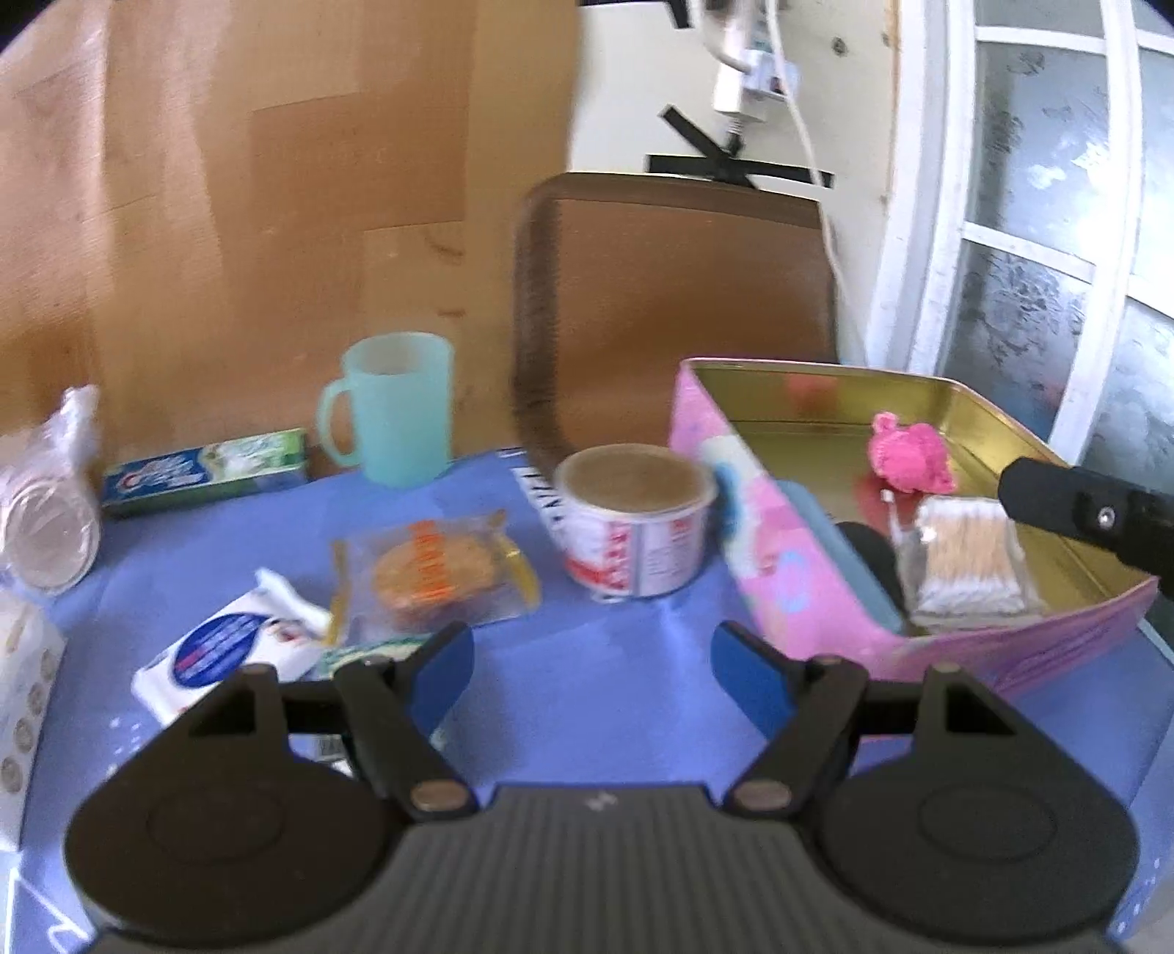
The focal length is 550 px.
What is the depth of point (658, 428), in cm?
52.0
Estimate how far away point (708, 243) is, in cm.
47.0
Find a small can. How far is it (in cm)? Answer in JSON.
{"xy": [637, 501], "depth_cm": 28.1}
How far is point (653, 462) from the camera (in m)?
0.320
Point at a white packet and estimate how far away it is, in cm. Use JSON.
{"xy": [271, 624], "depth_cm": 24.1}
